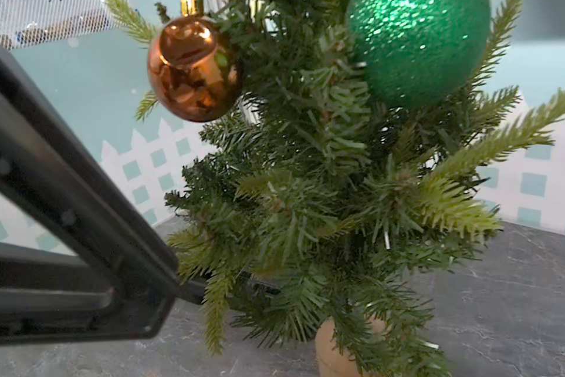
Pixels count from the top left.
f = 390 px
need width of the amber-copper bauble
Use a full sentence. Answer: A grasp on the amber-copper bauble requires a jaw opening of about 1.7 inches.
Depth to the amber-copper bauble, please. Use a full sentence. Answer: The amber-copper bauble is at a depth of 7.3 inches.
